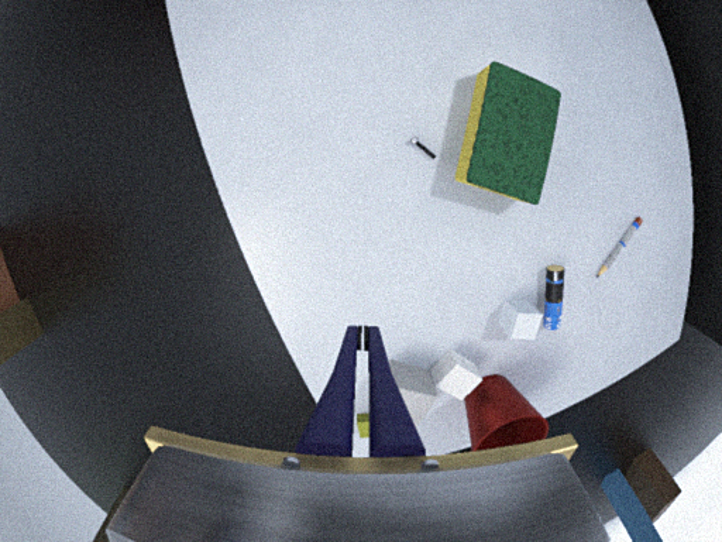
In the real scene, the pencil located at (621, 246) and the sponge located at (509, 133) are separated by 212 mm, point to point.
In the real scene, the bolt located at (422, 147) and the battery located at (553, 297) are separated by 204 mm, point to point.
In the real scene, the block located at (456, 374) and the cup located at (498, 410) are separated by 59 mm, point to point.
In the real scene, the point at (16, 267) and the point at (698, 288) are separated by 2890 mm, point to point.
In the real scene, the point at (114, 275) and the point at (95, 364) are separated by 689 mm, point to point.
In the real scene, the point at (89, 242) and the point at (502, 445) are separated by 1601 mm, point to point.
